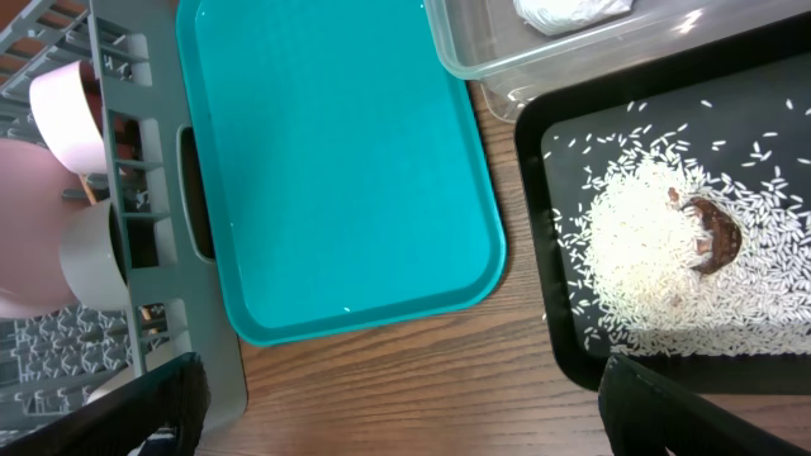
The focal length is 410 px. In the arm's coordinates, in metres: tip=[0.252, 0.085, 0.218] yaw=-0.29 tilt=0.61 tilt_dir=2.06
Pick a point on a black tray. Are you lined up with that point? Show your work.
Black tray: pixel (762, 374)
Going straight down, the gripper lands at: (539, 275)
Offset right in the image ≈ 0.123 m
Offset up in the image ≈ -0.048 m
Image right, in the arm's axes = (cos(yaw), sin(yaw)) = (cos(-0.29), sin(-0.29)) = (0.958, -0.286)
Image up, in the arm's axes = (-sin(yaw), cos(yaw)) = (0.286, 0.958)
Move = offset right × image right + offset up × image up = 0.123 × (0.958, -0.286) + (-0.048) × (0.286, 0.958) = (0.104, -0.081) m
Target = tip + move = (0.252, 0.085) + (0.104, -0.081) = (0.356, 0.004) m
Length of the move = √(0.104² + (-0.081)²) = 0.132 m
Lined up (within 0.02 m)? 0.132 ≥ 0.02, so no
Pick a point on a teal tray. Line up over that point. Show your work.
Teal tray: pixel (359, 233)
Going straight down, the gripper lands at: (539, 275)
Offset right in the image ≈ -0.158 m
Offset up in the image ≈ 0.026 m
Image right, in the arm's axes = (cos(yaw), sin(yaw)) = (cos(-0.29), sin(-0.29)) = (0.958, -0.286)
Image up, in the arm's axes = (-sin(yaw), cos(yaw)) = (0.286, 0.958)
Move = offset right × image right + offset up × image up = -0.158 × (0.958, -0.286) + 0.026 × (0.286, 0.958) = (-0.144, 0.070) m
Target = tip + move = (0.252, 0.085) + (-0.144, 0.070) = (0.108, 0.155) m
Length of the move = √((-0.144)² + 0.070²) = 0.160 m
Lined up before moving (within 0.02 m)? 0.160 ≥ 0.02, so no
